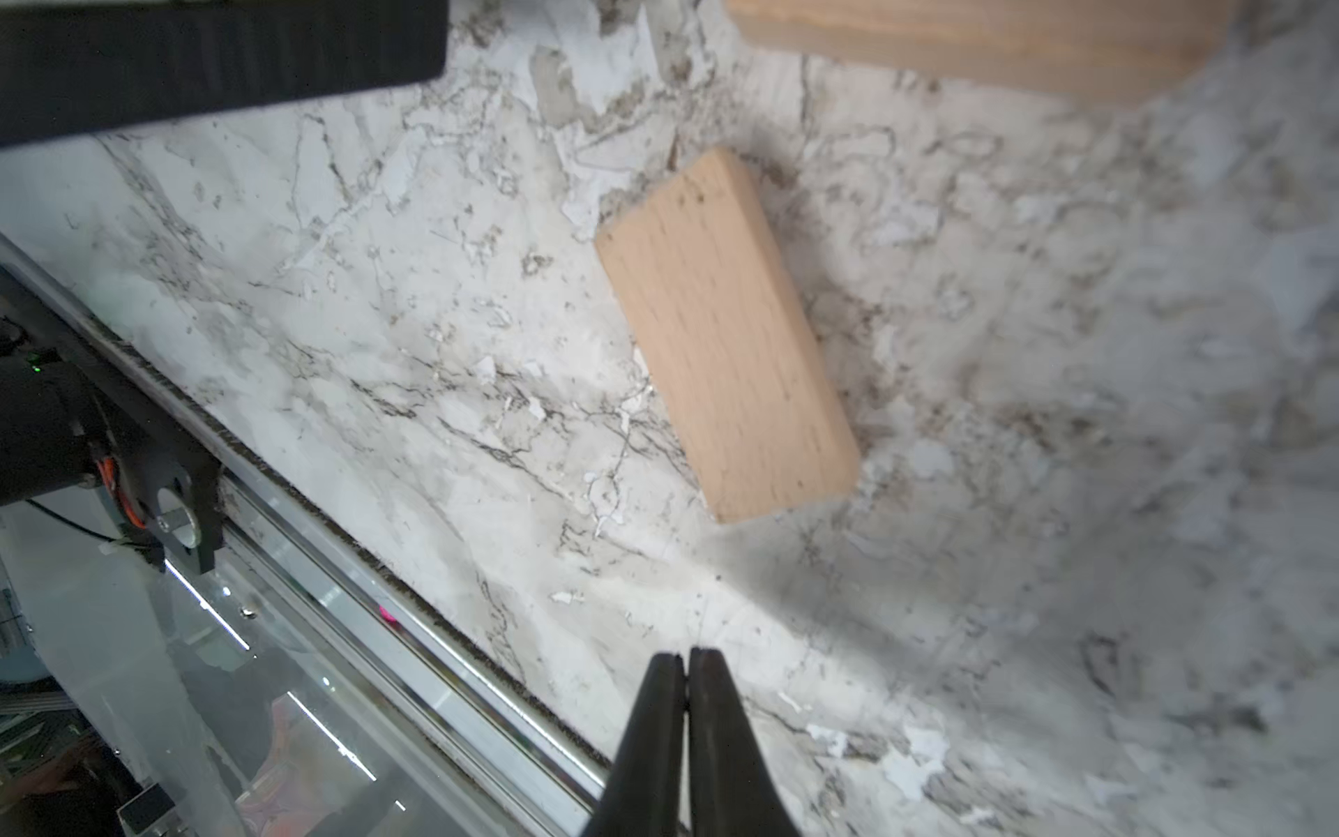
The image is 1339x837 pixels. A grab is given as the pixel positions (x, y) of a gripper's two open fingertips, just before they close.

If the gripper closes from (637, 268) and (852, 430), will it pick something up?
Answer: No

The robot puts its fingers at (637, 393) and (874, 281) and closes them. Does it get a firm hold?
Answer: Yes

